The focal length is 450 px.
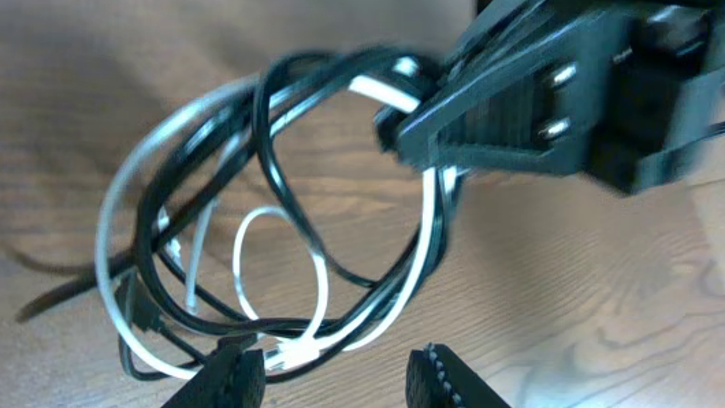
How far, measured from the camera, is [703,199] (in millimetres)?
770

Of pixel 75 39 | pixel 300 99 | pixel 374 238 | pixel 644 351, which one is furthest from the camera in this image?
pixel 644 351

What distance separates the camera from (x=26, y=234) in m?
0.230

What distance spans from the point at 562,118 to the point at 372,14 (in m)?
0.319

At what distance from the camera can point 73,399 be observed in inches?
8.81

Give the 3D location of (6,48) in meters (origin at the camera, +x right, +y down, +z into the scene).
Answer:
(-0.208, -0.091, 0.248)

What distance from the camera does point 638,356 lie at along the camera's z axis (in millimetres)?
557

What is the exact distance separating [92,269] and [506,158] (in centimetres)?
22.8

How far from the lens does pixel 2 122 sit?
237 mm

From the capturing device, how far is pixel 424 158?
16.4cm

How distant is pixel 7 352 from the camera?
213mm

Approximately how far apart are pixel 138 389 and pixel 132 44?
22.1 cm

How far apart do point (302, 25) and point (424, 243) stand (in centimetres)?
27.4

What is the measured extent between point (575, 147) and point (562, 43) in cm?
4.2

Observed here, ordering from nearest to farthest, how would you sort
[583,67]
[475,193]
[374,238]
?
[583,67] < [374,238] < [475,193]

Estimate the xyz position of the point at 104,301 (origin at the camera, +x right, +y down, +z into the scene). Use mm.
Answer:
(-146, 55, 242)

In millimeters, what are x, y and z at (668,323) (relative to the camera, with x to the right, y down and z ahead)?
(417, 164, 622)

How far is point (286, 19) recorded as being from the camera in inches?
14.75

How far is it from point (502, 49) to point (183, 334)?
232 millimetres

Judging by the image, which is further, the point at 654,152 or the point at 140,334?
the point at 140,334

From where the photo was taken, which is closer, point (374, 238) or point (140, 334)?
point (140, 334)

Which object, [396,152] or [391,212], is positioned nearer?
[396,152]

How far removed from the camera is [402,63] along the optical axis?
152 millimetres
